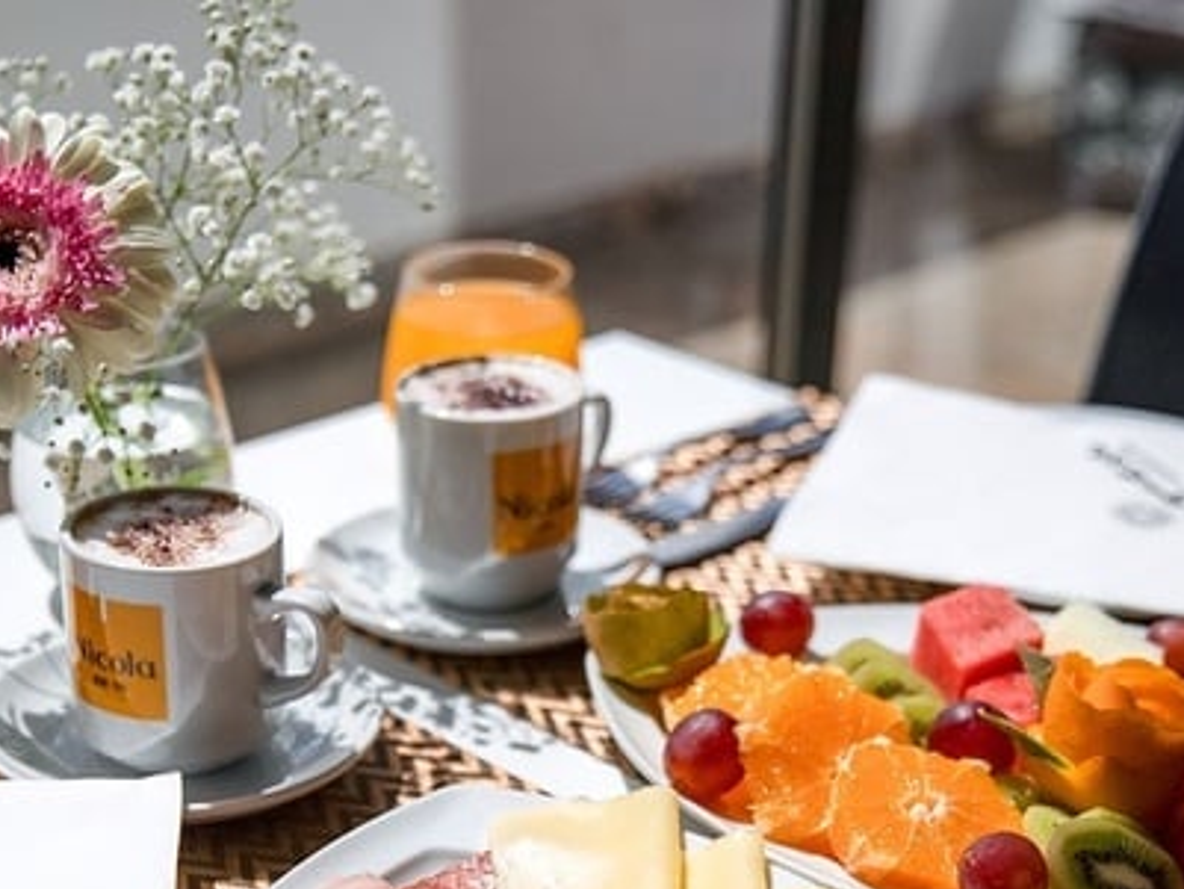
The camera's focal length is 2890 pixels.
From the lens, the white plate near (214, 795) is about 38 in away.
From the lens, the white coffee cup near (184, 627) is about 37 in away.
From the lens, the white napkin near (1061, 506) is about 46 in away.
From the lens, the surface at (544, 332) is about 47 in away.
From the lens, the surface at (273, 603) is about 38 in away.
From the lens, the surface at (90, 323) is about 37 in away.
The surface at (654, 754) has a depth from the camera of 39 in.
